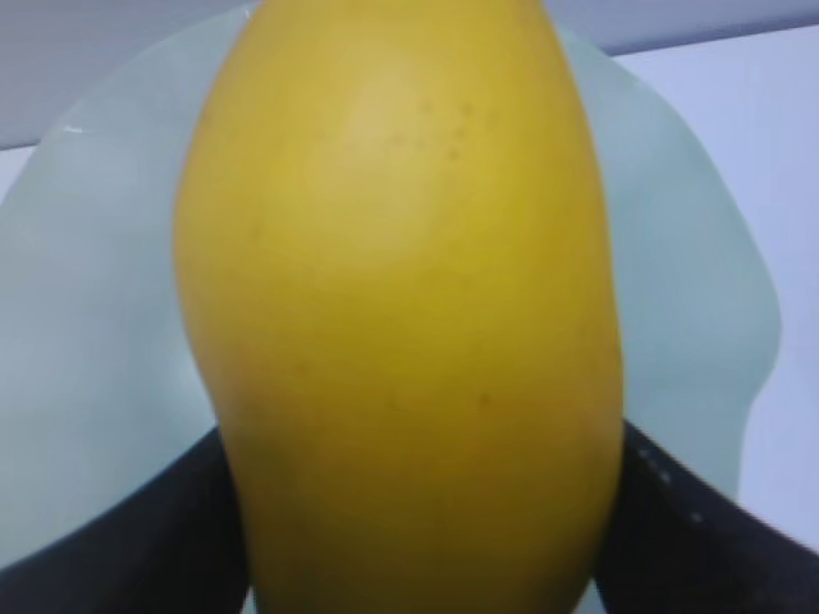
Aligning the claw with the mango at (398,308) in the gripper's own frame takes 0 cm to the left and 5 cm up.
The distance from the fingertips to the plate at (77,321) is 12 cm.
